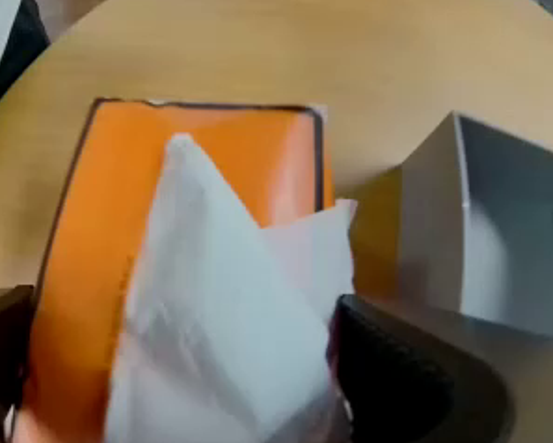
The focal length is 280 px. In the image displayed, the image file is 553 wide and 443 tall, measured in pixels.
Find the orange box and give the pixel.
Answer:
(148, 216)

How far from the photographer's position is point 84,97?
0.138 m

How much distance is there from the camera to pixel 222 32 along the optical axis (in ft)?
0.533

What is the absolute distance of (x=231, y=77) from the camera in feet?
0.516

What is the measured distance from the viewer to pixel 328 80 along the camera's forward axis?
168 mm

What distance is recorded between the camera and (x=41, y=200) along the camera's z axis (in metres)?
0.123

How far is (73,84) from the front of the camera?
5.44 inches

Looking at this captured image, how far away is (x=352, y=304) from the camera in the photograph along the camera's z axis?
0.104 meters

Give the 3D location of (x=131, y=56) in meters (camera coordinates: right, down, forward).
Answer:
(-0.093, -0.110, 0.148)

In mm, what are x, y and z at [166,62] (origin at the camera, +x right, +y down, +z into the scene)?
(-67, -102, 152)

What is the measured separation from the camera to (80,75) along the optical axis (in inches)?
5.52

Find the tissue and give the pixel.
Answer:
(216,363)
